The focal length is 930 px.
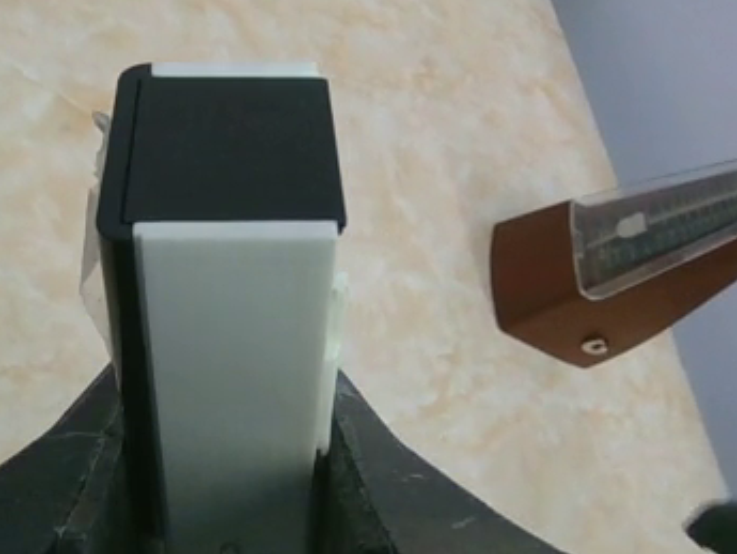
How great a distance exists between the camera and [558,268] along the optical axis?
659 mm

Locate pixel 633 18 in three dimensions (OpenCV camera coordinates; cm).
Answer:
(25.4, -25.4, 94.9)

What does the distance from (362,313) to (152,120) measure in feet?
1.636

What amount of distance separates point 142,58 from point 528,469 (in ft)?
1.212

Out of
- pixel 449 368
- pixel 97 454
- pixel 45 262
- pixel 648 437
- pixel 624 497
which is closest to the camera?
pixel 97 454

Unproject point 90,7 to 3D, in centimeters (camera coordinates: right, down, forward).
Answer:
(-16.6, -16.1, 53.1)

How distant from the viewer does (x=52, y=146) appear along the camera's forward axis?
1.560 ft

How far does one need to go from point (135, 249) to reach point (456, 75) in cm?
71.2

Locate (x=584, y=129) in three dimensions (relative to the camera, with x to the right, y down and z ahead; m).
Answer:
(0.193, -0.135, 0.881)

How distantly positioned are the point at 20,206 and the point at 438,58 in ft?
1.360

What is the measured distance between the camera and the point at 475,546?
8.0cm

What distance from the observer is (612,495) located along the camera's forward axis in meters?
0.695

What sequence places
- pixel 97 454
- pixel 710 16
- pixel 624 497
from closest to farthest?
pixel 97 454
pixel 624 497
pixel 710 16

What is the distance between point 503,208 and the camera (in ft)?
2.431

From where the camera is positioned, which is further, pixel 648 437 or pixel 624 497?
pixel 648 437

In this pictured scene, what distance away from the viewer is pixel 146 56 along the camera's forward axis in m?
0.546

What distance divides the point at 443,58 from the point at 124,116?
69.8 cm

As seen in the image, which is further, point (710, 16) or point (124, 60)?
point (710, 16)

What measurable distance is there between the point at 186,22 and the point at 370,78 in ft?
0.525

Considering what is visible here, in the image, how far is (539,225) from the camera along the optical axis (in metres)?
0.687

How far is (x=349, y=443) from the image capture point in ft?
0.351

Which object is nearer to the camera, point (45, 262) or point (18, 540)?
point (18, 540)

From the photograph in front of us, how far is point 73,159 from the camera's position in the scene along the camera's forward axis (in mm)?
483
